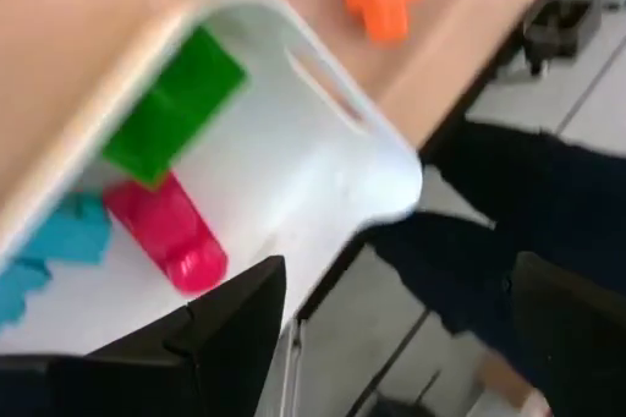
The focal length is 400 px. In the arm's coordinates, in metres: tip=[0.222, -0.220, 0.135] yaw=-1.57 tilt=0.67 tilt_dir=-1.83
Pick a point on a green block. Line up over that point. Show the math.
Green block: at (171, 104)
Going straight down, the gripper lands at: (214, 131)
Offset right in the image ≈ -0.025 m
Offset up in the image ≈ 0.027 m
Image right, in the arm's axes = (cos(yaw), sin(yaw)) = (cos(-1.57), sin(-1.57)) = (0.001, -1.000)
Image up, in the arm's axes = (-sin(yaw), cos(yaw)) = (1.000, 0.001)
Move = offset right * image right + offset up * image up = -0.025 * (0.001, -1.000) + 0.027 * (1.000, 0.001) = (0.027, 0.025) m
Target = tip + move = (0.222, -0.220) + (0.027, 0.025) = (0.249, -0.195) m
Distance to move = sqrt(0.027^2 + 0.025^2) = 0.037 m
Lined up to begin with (within 0.02 m)? 0.037 >= 0.02, so no
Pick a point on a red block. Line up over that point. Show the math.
Red block: at (168, 226)
Going straight down, the gripper lands at: (214, 131)
Offset right in the image ≈ -0.038 m
Offset up in the image ≈ -0.029 m
Image right, in the arm's axes = (cos(yaw), sin(yaw)) = (cos(-1.57), sin(-1.57)) = (0.001, -1.000)
Image up, in the arm's axes = (-sin(yaw), cos(yaw)) = (1.000, 0.001)
Move = offset right * image right + offset up * image up = -0.038 * (0.001, -1.000) + (-0.029) * (1.000, 0.001) = (-0.029, 0.038) m
Target = tip + move = (0.222, -0.220) + (-0.029, 0.038) = (0.193, -0.182) m
Distance to move = sqrt((-0.029)^2 + 0.038^2) = 0.048 m
Lined up to begin with (within 0.02 m)? 0.048 >= 0.02, so no
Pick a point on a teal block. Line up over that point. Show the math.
Teal block: at (39, 253)
Going straight down, the gripper lands at: (214, 131)
Offset right in the image ≈ -0.086 m
Offset up in the image ≈ -0.027 m
Image right, in the arm's axes = (cos(yaw), sin(yaw)) = (cos(-1.57), sin(-1.57)) = (0.001, -1.000)
Image up, in the arm's axes = (-sin(yaw), cos(yaw)) = (1.000, 0.001)
Move = offset right * image right + offset up * image up = -0.086 * (0.001, -1.000) + (-0.027) * (1.000, 0.001) = (-0.027, 0.086) m
Target = tip + move = (0.222, -0.220) + (-0.027, 0.086) = (0.195, -0.134) m
Distance to move = sqrt((-0.027)^2 + 0.086^2) = 0.090 m
Lined up to begin with (within 0.02 m)? 0.090 >= 0.02, so no
